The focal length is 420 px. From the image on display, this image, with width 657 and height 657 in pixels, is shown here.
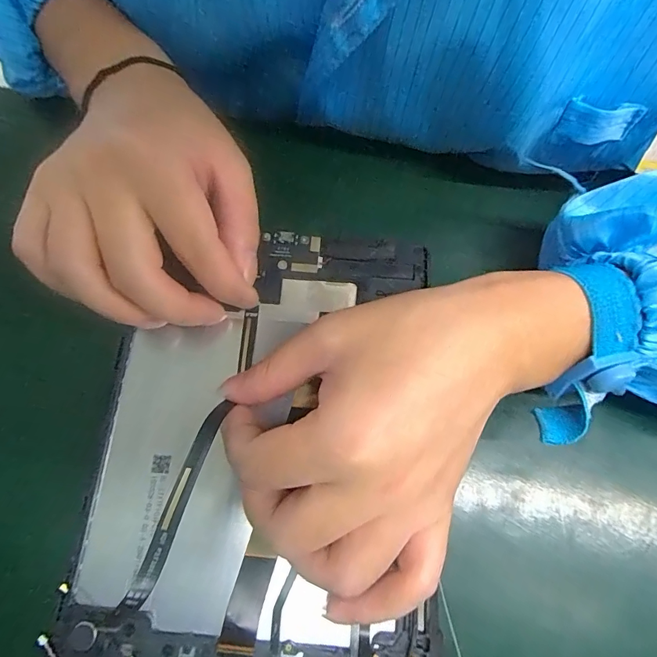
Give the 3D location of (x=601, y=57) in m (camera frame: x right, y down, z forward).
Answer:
(0.118, -0.117, 0.181)

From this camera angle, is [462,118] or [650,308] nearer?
[650,308]

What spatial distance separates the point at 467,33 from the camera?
6.77 inches

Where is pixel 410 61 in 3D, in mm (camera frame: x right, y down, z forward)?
(37, -121, 190)

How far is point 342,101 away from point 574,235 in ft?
0.444

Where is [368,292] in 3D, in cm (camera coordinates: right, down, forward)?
(2.0, -1.8, 21.3)

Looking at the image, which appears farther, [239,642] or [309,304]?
[309,304]

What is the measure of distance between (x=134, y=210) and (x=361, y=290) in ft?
0.357

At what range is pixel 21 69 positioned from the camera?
0.237m

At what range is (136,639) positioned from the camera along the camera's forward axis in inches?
6.57

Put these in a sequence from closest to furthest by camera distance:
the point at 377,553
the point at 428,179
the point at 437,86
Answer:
the point at 377,553 → the point at 437,86 → the point at 428,179

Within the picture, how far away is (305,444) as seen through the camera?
136mm

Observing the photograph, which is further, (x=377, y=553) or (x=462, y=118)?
(x=462, y=118)

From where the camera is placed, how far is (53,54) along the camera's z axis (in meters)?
0.220

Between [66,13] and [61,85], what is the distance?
45 mm

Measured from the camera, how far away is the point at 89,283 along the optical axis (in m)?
0.168

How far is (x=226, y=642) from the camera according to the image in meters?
0.164

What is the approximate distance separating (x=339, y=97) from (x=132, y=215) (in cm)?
12.5

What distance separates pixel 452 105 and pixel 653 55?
81 mm

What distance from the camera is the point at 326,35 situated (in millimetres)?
186

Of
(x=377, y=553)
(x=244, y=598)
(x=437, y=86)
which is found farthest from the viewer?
(x=437, y=86)

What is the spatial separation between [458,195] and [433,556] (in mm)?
202

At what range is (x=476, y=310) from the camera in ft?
0.524
